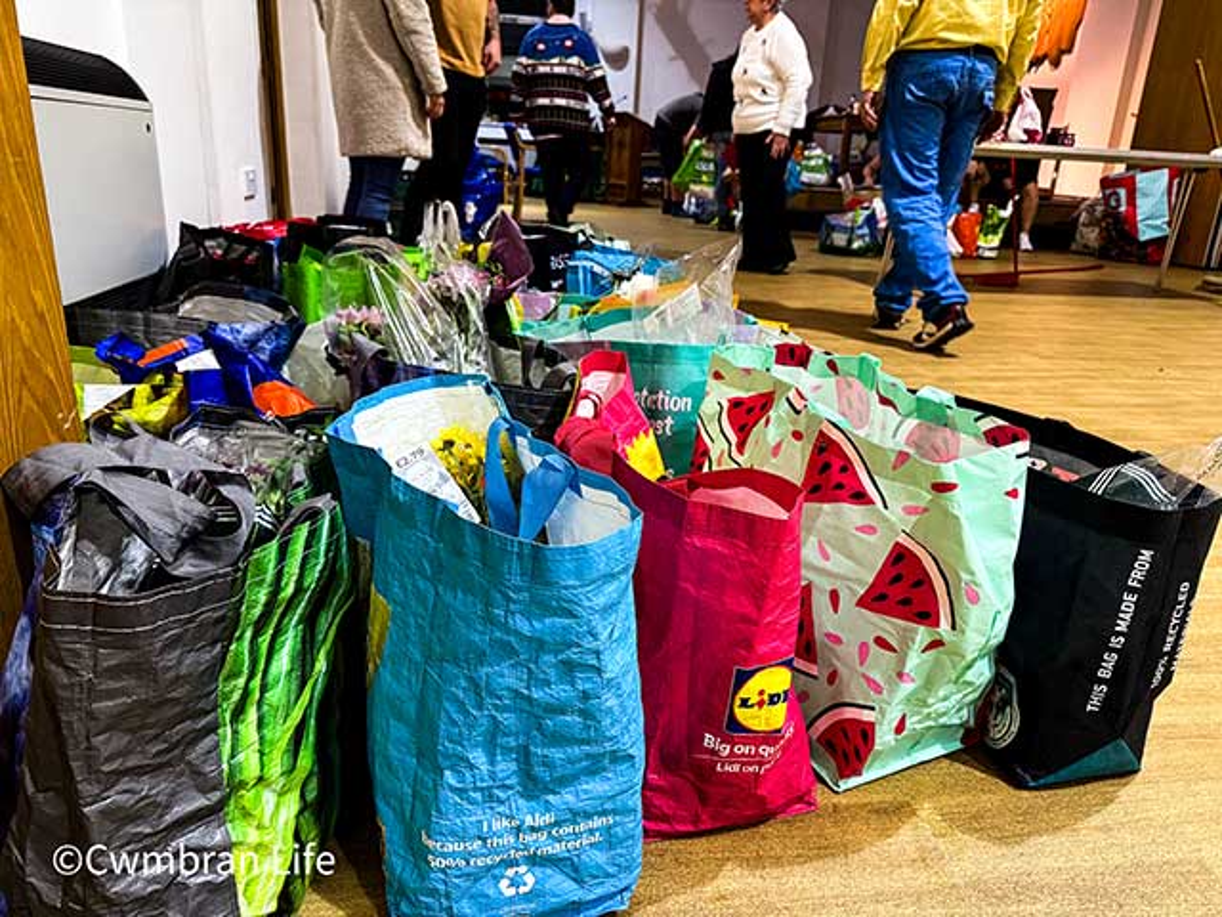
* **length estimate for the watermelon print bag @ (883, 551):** 0.48 meters
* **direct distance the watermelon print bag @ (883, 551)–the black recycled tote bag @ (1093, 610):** 0.25 meters
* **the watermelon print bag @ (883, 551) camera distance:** 1.38 meters
